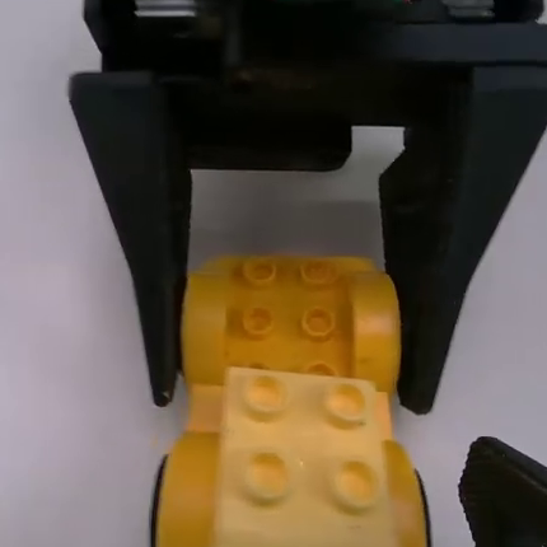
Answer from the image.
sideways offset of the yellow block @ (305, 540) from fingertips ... Right by 1.5 cm
